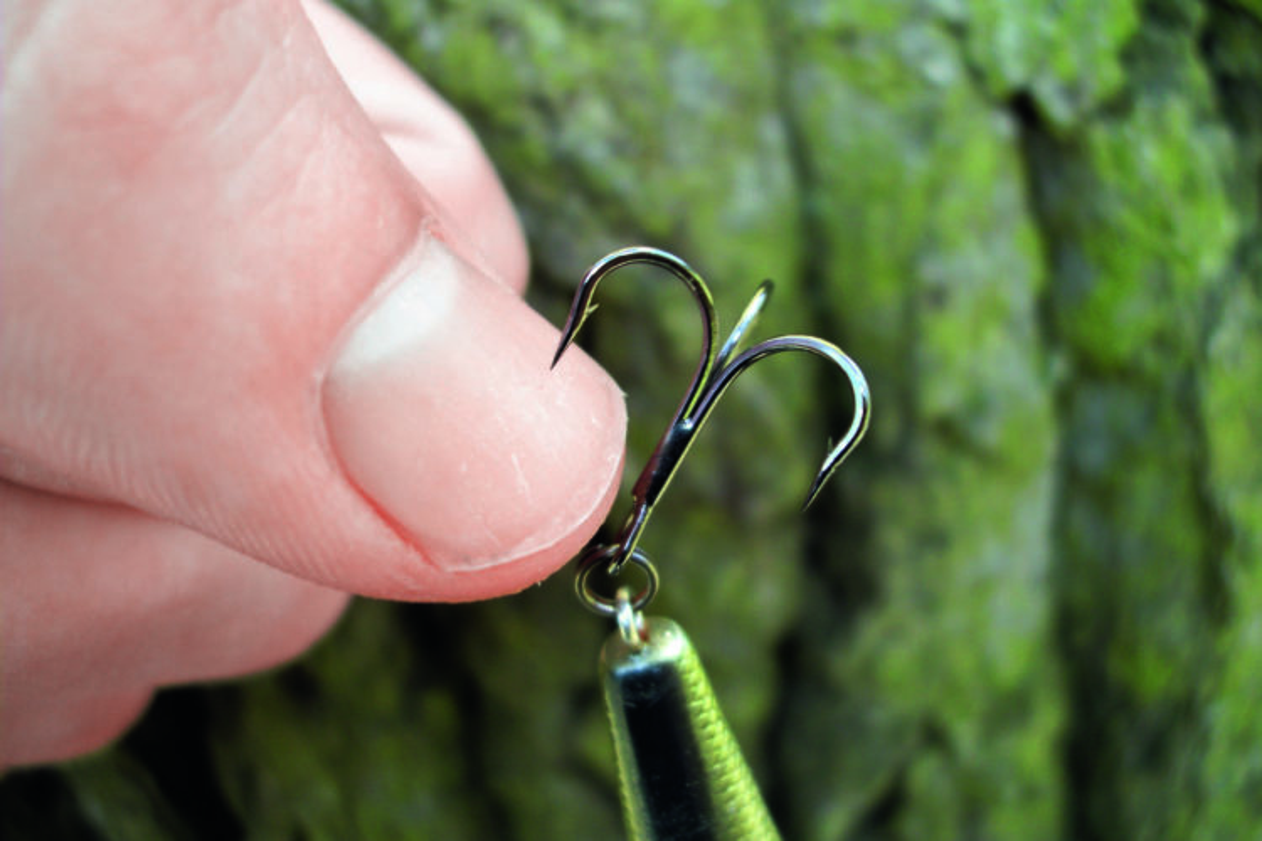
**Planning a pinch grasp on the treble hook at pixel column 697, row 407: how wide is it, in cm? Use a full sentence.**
The treble hook at pixel column 697, row 407 has a width of 1.8 cm.

